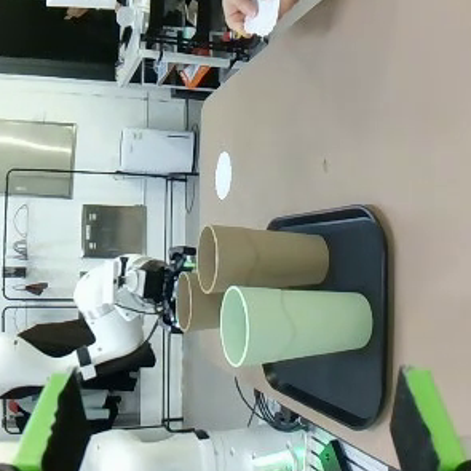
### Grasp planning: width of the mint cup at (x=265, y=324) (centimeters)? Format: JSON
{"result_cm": 7.1}

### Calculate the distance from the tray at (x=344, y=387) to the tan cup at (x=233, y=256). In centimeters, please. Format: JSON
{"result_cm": 21.6}

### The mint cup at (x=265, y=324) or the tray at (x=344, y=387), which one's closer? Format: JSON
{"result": "mint cup"}

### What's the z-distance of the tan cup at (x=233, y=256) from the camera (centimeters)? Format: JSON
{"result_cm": 68.1}

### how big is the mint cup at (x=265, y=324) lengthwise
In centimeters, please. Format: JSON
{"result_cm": 17.2}

